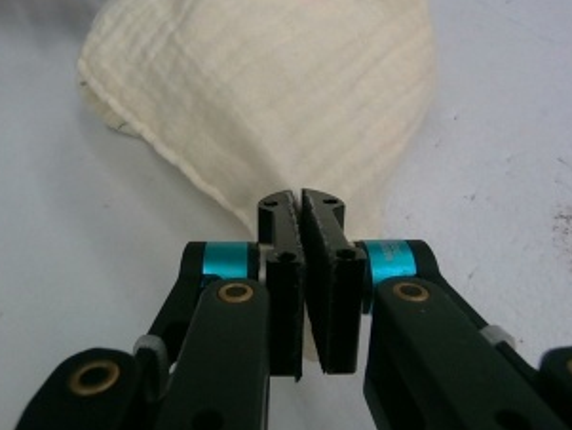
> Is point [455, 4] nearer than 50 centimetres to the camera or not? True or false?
true
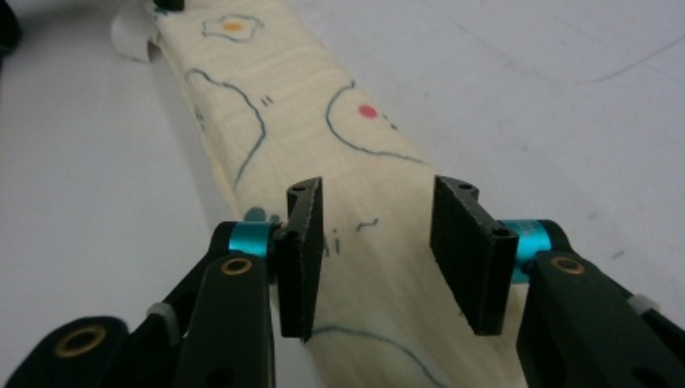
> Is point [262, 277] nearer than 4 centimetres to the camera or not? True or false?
false
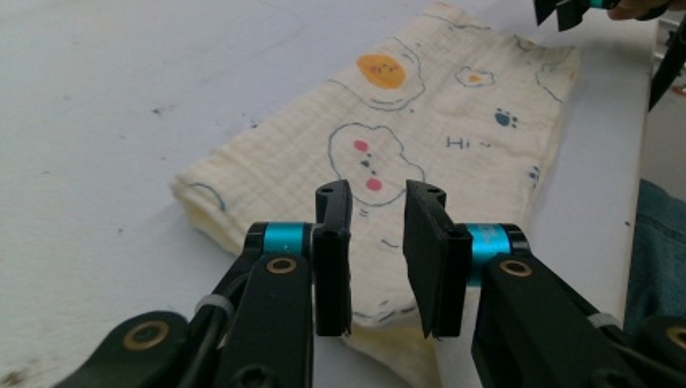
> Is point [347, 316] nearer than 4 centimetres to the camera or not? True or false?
false
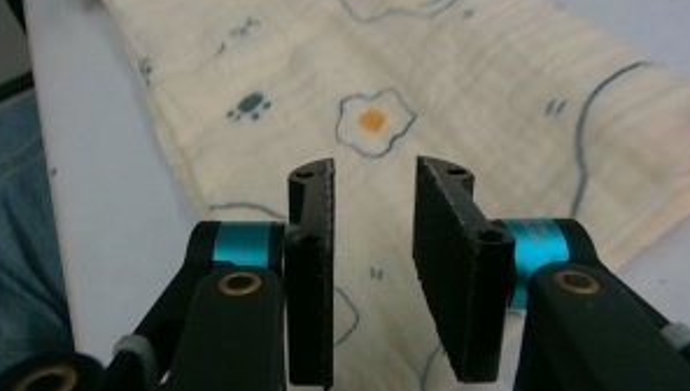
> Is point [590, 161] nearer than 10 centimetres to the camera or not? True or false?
false
